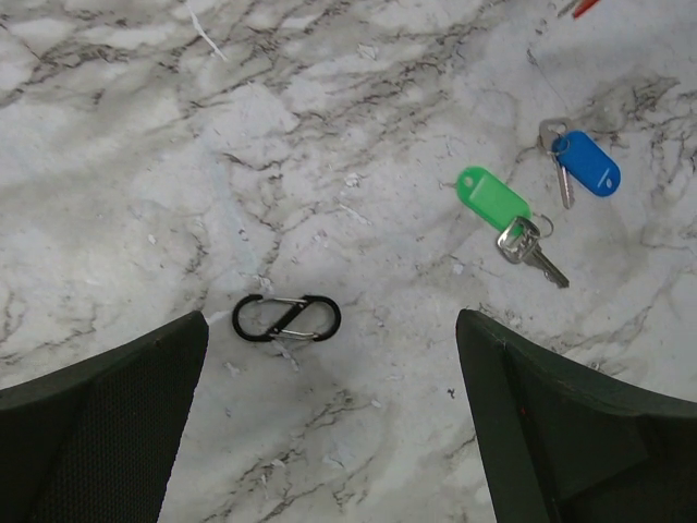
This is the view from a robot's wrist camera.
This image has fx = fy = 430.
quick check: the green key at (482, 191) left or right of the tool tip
right
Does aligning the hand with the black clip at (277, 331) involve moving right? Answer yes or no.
no
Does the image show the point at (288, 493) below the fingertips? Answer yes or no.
yes
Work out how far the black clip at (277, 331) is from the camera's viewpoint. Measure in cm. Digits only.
20.0
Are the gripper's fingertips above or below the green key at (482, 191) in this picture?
below
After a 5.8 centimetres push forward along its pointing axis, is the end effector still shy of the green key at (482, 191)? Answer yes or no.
yes
